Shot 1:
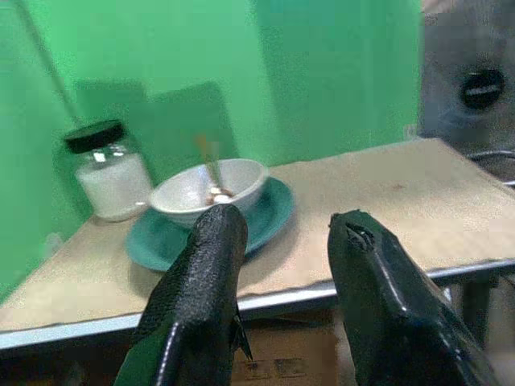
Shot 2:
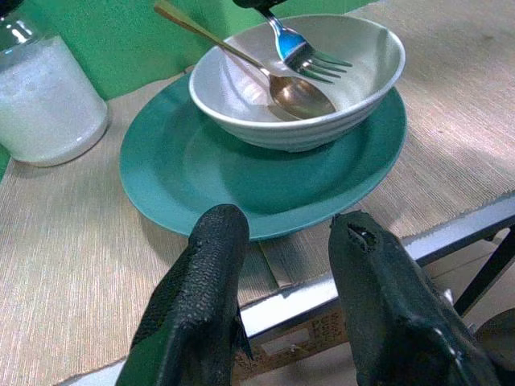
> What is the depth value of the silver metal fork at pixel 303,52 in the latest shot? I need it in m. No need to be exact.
about 0.27 m
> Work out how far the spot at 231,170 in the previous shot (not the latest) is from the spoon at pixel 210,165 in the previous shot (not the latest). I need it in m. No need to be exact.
about 0.03 m
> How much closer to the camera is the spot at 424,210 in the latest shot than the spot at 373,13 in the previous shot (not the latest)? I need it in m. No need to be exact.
0.28 m
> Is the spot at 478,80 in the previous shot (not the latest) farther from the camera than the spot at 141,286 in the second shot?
yes
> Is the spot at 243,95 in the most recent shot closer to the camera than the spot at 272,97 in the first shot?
yes
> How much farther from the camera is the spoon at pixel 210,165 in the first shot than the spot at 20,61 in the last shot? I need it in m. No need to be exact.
0.23 m
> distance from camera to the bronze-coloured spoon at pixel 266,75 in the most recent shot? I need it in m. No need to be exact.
about 0.28 m
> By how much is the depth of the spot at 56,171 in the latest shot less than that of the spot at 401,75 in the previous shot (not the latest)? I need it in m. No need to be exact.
0.21 m
